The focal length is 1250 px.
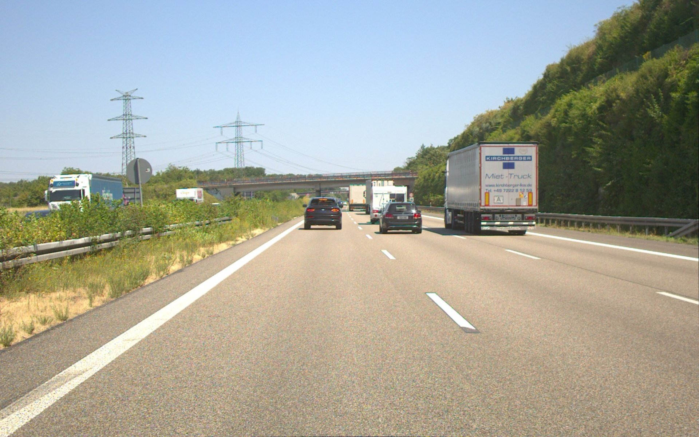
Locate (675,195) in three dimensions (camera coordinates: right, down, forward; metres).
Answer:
(14.68, -0.82, 55.88)

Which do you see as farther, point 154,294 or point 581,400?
point 154,294

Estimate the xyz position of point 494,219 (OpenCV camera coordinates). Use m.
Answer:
(6.21, 0.24, 52.69)

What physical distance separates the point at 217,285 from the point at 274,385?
455 inches

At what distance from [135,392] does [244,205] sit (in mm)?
53555

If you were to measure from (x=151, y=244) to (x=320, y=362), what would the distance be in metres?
18.3

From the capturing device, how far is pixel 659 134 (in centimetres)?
6380

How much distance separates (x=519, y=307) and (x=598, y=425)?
9.18 m

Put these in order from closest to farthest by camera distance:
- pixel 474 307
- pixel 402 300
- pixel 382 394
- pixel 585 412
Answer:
pixel 585 412 → pixel 382 394 → pixel 474 307 → pixel 402 300

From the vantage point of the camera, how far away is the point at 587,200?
75286 mm

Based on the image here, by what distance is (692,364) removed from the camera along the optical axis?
11.7 metres

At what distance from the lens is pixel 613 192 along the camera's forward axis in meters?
70.8

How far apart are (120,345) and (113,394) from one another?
3.38m

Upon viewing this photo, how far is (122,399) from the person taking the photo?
9.58 meters

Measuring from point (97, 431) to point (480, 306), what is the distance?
10.3m

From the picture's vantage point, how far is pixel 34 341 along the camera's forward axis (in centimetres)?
1355

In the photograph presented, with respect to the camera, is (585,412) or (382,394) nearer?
(585,412)

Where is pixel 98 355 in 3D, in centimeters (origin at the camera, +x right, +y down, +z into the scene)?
(-241, 136, 1208)

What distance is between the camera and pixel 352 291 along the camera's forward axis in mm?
20582

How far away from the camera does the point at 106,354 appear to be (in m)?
12.3

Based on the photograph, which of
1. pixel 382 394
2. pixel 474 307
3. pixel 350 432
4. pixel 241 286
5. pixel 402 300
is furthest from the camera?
pixel 241 286

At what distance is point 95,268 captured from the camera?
75.1 feet

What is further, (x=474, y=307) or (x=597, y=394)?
(x=474, y=307)
